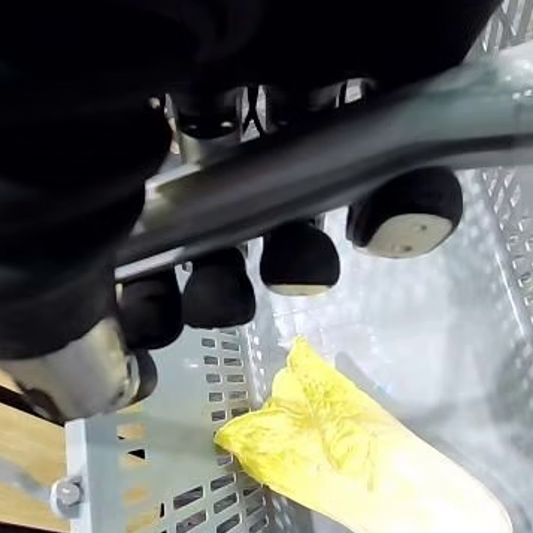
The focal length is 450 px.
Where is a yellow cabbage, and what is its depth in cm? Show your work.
Position in the image: (373, 474)
Endpoints: (342, 522), (413, 434)
Size in the image = √((413 − 342)² + (522 − 434)²) = 113 px
Physical size ≈ 7.2 cm
Depth = focal length × physical size ÷ size in the image = 450 × 7.2 ÷ 113 = 28.7 cm
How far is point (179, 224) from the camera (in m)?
0.09
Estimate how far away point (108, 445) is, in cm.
22.1
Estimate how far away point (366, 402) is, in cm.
30.5
